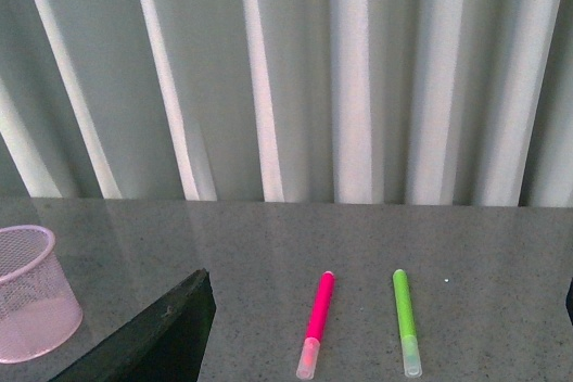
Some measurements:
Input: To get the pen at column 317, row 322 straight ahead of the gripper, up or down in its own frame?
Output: down
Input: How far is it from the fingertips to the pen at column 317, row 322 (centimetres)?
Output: 35.1 cm
